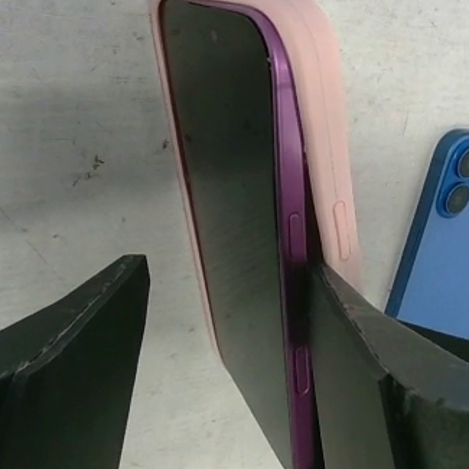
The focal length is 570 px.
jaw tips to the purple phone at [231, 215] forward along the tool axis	2.2 cm
